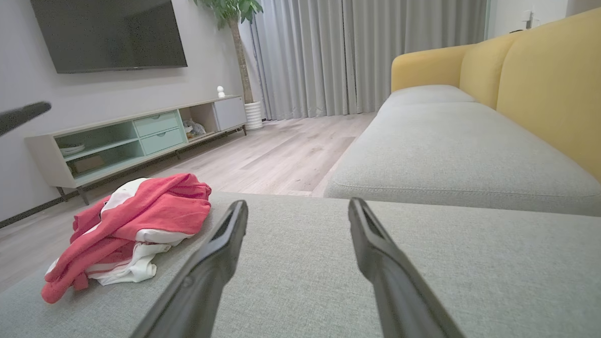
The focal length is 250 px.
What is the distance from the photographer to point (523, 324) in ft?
0.586

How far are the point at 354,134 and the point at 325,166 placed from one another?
895 mm

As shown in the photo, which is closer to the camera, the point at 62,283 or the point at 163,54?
the point at 62,283

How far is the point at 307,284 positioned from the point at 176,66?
2894 millimetres

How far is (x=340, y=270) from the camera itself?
10.19 inches

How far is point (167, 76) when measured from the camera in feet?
8.408

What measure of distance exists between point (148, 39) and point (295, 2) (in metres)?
2.067

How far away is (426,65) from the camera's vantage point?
244.2 cm

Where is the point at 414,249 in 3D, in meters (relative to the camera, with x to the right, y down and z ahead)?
(0.127, 0.090, 0.274)

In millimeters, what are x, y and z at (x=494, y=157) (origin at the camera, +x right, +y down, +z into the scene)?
(431, -26, 558)

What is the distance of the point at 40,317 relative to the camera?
10.29 inches

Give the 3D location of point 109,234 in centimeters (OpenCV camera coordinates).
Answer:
(-24.3, 8.3, 30.2)

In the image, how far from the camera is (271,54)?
3.858 m

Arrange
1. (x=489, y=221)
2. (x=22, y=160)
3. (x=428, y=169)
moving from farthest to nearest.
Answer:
1. (x=22, y=160)
2. (x=428, y=169)
3. (x=489, y=221)

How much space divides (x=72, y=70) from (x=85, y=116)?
34.0 cm

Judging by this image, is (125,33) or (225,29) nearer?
(125,33)

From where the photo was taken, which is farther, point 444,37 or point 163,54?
point 444,37

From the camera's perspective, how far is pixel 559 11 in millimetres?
1303

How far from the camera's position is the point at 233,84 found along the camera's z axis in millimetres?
3468

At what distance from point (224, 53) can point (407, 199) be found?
3.419m

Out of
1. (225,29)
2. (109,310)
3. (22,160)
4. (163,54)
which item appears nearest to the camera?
(109,310)

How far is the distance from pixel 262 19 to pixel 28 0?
8.860 feet

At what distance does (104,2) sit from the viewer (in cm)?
193.6
